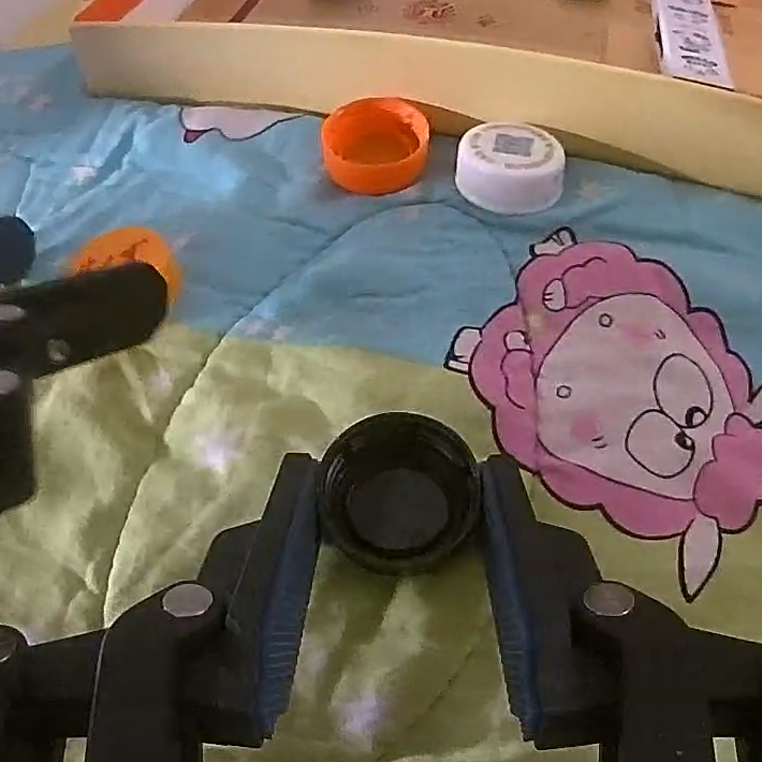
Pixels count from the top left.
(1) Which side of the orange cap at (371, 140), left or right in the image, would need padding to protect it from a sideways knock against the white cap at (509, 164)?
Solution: Right.
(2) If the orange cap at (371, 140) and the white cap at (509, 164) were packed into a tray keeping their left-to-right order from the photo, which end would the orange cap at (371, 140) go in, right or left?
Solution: Left.
